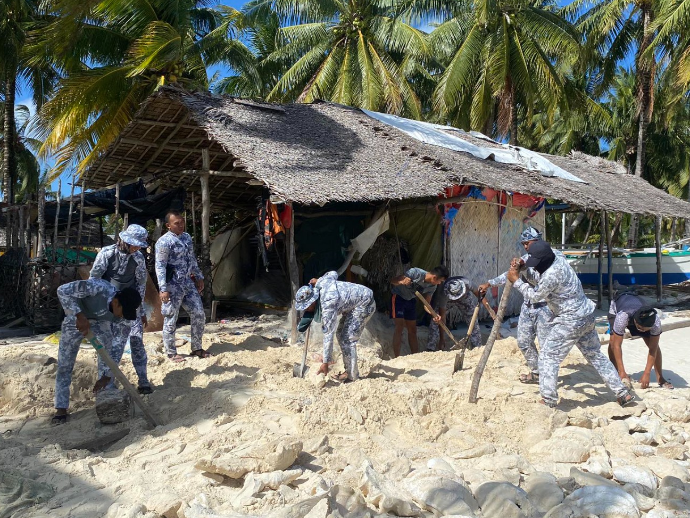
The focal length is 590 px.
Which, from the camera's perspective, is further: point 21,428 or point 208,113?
point 208,113

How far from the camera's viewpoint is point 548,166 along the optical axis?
37.7 ft

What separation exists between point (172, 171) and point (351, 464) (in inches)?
293

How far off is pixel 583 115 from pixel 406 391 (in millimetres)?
20056

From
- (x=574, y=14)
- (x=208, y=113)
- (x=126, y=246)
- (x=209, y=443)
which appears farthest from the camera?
(x=574, y=14)

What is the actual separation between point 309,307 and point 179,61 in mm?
10032

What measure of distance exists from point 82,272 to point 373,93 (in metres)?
11.5

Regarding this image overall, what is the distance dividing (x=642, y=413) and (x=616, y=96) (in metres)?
25.8

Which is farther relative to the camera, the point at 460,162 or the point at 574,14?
the point at 574,14

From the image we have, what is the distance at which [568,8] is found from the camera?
19.1 metres

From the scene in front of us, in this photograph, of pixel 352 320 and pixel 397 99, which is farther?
pixel 397 99

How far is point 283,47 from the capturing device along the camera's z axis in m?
19.0

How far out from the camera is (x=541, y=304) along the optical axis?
5.79 metres

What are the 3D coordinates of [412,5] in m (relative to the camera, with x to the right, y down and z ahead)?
(2.05, -7.73, 17.84)

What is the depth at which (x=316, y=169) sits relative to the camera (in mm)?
8494

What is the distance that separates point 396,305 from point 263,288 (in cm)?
398

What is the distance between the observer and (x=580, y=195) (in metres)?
10.2

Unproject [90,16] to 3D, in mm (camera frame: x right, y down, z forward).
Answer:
(-4832, -4605, 11268)

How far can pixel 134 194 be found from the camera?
1013cm

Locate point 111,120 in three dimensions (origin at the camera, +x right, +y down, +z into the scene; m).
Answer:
(-5.12, -3.05, 13.07)

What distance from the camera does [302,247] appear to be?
9968 millimetres

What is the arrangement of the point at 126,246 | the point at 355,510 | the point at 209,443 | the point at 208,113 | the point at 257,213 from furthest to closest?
the point at 257,213 > the point at 208,113 > the point at 126,246 > the point at 209,443 > the point at 355,510

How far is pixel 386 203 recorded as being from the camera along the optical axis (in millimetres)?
8868
